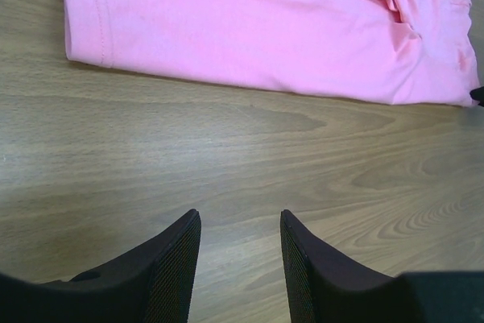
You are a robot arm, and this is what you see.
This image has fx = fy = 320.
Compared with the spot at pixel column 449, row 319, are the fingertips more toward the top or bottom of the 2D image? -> The fingertips are closer to the top edge than the spot at pixel column 449, row 319.
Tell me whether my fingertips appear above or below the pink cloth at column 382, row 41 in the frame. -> In the frame, the fingertips are below the pink cloth at column 382, row 41.
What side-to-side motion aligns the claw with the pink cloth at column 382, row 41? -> 166 mm to the right.
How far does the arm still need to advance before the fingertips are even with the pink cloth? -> 287 mm ahead.
